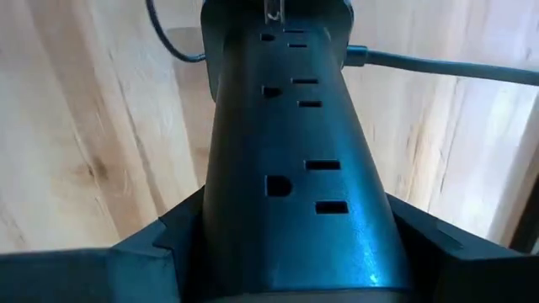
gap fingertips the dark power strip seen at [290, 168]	1.5 in
